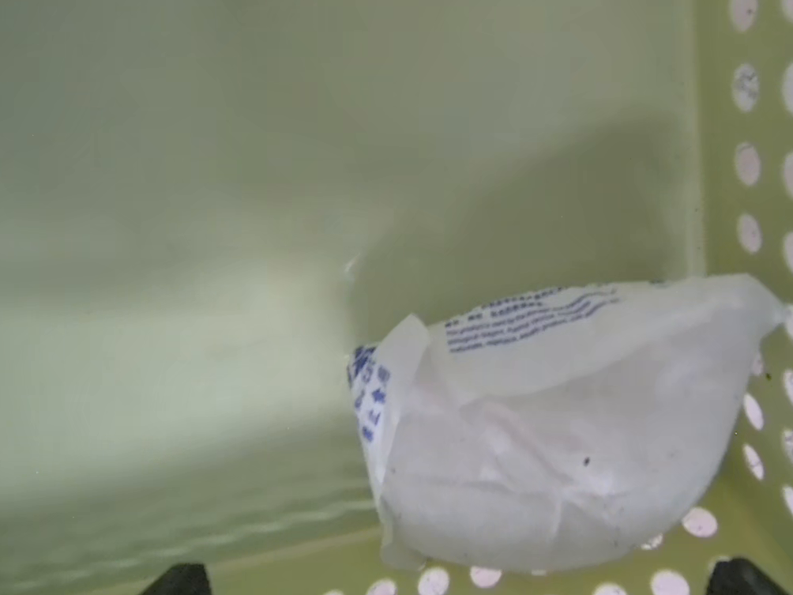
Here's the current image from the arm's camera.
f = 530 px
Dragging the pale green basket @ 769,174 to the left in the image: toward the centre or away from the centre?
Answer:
toward the centre
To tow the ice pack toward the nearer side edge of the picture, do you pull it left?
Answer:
no
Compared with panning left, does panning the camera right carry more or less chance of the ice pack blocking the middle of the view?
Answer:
more
